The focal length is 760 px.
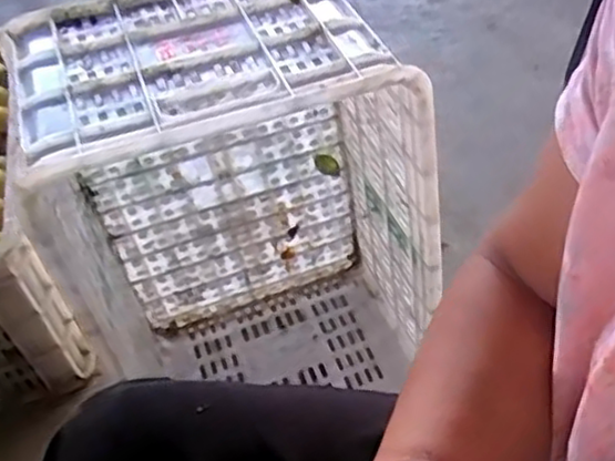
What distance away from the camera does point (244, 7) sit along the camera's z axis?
0.785m

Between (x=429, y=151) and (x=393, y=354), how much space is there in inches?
16.43

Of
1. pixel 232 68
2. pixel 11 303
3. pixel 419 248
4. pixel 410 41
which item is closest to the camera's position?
pixel 232 68

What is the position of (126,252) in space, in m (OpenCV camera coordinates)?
(-0.222, 0.029, 1.017)

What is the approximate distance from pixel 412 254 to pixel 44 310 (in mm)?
477

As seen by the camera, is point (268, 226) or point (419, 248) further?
point (268, 226)

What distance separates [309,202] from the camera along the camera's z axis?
105.1 centimetres

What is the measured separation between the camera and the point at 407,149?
75.4cm

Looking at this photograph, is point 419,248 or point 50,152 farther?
point 419,248

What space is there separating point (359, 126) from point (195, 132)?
0.984 feet

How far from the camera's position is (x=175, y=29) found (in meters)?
0.778

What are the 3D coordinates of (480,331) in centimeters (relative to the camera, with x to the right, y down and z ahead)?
(8.4, 5.0, 36.2)

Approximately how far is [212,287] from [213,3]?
0.429 meters

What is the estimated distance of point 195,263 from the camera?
106.6 cm

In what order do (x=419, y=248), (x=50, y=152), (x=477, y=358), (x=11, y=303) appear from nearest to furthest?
1. (x=477, y=358)
2. (x=50, y=152)
3. (x=419, y=248)
4. (x=11, y=303)

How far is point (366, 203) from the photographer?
3.254 ft

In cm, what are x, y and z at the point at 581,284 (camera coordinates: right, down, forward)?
(11.8, 2.3, 31.3)

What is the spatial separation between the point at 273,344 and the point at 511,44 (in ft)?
2.892

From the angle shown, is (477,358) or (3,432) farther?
(3,432)

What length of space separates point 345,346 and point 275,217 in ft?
0.664

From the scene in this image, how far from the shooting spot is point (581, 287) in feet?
1.031

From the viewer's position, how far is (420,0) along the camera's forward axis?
5.495 feet

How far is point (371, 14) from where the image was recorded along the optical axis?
1672 mm
